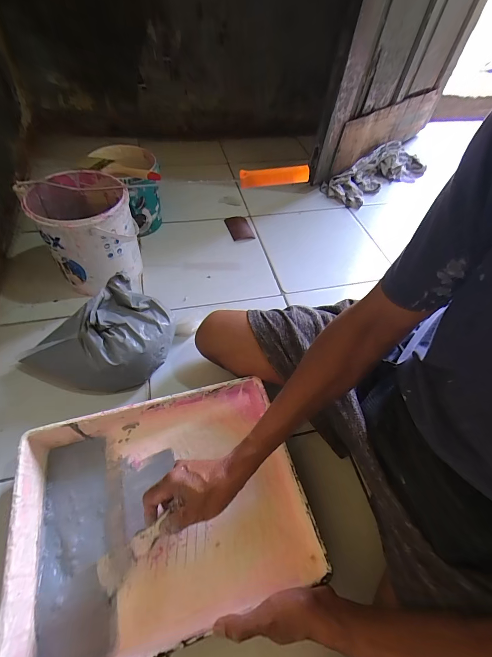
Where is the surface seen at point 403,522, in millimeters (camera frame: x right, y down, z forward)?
(169, 209, 325)

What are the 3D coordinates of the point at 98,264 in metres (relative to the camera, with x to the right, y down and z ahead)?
(-0.301, -0.131, 0.614)

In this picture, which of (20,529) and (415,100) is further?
(415,100)

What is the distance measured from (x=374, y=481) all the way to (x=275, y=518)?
0.145m

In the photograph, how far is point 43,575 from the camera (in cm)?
37.9

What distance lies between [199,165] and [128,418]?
3.009 feet

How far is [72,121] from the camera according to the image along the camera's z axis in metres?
1.037

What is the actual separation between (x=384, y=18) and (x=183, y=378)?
1016 millimetres

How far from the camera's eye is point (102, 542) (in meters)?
0.399

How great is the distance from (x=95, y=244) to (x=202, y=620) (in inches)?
23.45

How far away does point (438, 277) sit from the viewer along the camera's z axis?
262 mm

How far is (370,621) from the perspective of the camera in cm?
29.2

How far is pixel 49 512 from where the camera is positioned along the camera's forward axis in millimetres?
421

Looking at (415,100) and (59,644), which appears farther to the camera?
(415,100)

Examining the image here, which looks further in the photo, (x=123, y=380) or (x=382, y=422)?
(x=123, y=380)

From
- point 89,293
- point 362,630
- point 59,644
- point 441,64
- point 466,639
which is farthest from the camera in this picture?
point 441,64

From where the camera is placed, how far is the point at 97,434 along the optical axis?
474mm

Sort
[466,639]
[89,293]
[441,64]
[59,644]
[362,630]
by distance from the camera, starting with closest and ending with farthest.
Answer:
[466,639]
[362,630]
[59,644]
[89,293]
[441,64]

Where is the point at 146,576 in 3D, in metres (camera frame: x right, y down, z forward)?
(-0.123, 0.306, 0.372)

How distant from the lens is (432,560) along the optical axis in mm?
307

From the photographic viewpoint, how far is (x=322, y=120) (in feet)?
2.851

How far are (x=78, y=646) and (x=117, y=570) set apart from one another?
0.082 meters

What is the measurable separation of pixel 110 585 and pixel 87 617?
43mm
